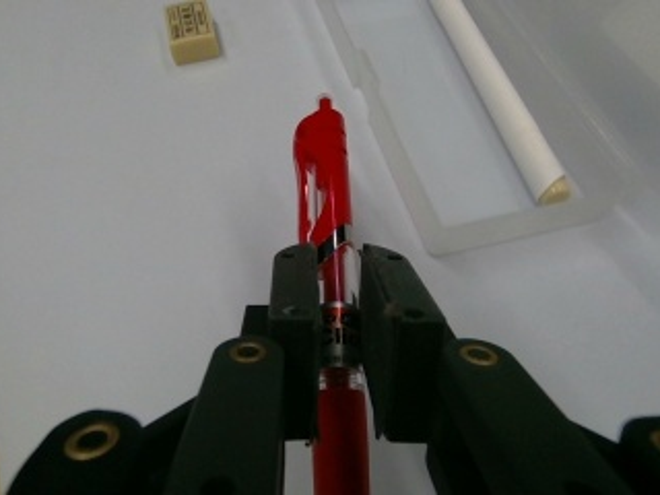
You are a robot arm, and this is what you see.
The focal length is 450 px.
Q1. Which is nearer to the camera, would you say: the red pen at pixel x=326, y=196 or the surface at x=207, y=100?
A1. the red pen at pixel x=326, y=196

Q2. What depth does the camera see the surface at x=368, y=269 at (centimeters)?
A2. about 9.0 cm

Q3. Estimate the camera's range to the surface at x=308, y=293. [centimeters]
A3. about 7.8 cm

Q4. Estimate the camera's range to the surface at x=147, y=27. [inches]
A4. about 9.1 in

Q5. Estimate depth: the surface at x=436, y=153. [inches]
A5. about 7.4 in

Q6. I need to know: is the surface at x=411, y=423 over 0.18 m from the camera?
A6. nope

